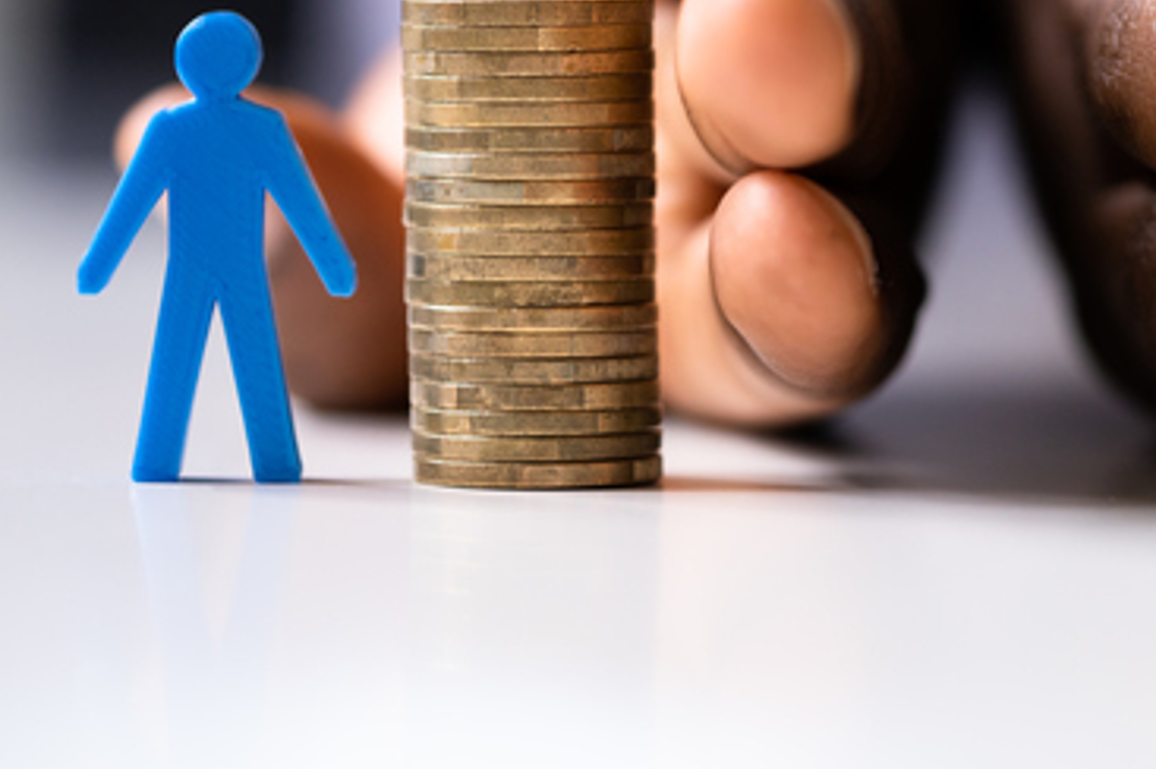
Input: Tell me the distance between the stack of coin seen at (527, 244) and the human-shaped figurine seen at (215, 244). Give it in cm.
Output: 3.4 cm
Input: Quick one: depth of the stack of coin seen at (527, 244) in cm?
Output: 33.2 cm
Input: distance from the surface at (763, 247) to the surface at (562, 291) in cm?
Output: 2.6 cm
